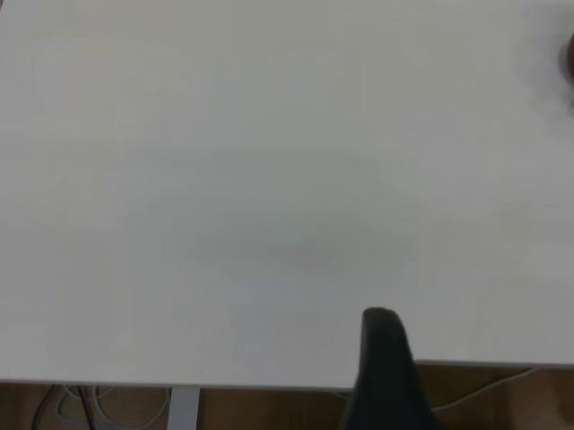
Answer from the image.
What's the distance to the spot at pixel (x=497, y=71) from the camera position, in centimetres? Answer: 57.8 cm
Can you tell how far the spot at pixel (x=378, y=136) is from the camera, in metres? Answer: 0.545 m
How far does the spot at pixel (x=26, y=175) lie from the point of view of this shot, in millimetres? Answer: 527 mm
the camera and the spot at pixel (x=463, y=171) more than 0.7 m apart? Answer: no
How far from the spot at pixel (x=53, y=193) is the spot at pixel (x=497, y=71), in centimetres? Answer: 46.0 cm
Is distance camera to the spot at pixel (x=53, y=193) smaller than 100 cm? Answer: yes
